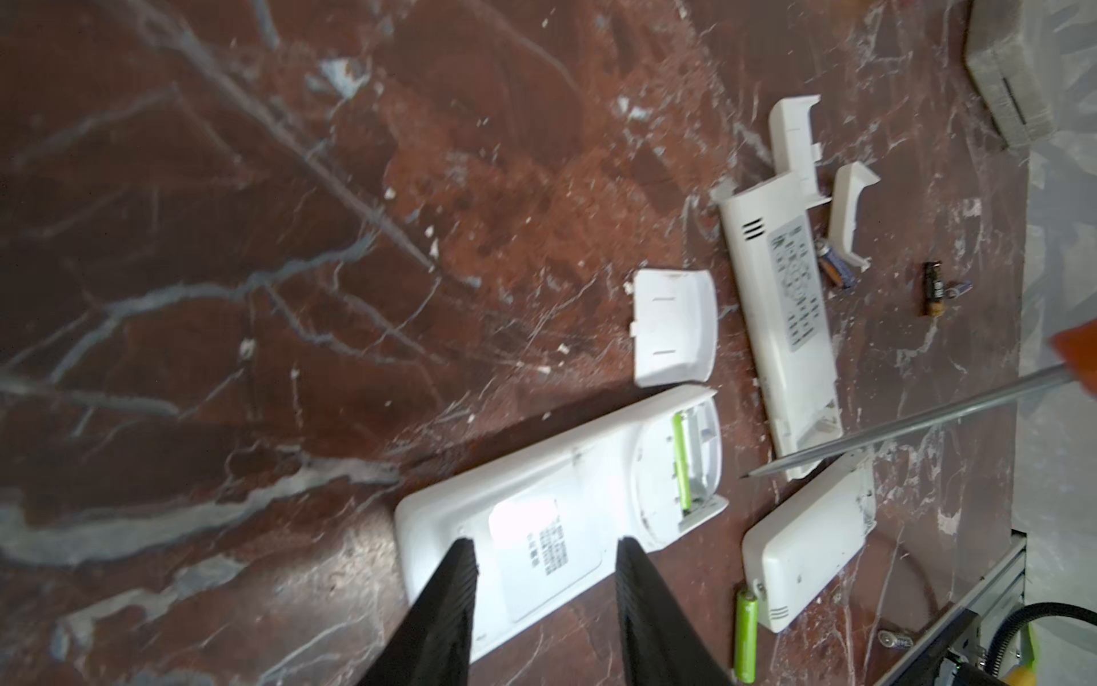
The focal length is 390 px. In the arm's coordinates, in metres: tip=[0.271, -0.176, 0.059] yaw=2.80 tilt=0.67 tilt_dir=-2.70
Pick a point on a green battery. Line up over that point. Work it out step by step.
Green battery: pixel (744, 598)
Spot straight below the gripper: (490, 508)
Offset right in the image ≈ 0.153 m
Offset up in the image ≈ -0.083 m
Image right, in the arm's axes = (cos(yaw), sin(yaw)) = (cos(2.80), sin(2.80)) = (-0.942, 0.335)
Image up, in the arm's axes = (-sin(yaw), cos(yaw)) = (-0.335, -0.942)
Move = offset right × image right + offset up × image up = 0.153 × (-0.942, 0.335) + (-0.083) × (-0.335, -0.942) = (-0.116, 0.129) m
New position = tip + move = (0.271, -0.176) + (-0.116, 0.129) = (0.155, -0.047) m
Distance to move = √((-0.116)² + 0.129²) = 0.173 m
Lined up to begin with (within 0.02 m)? 0.173 ≥ 0.02, so no
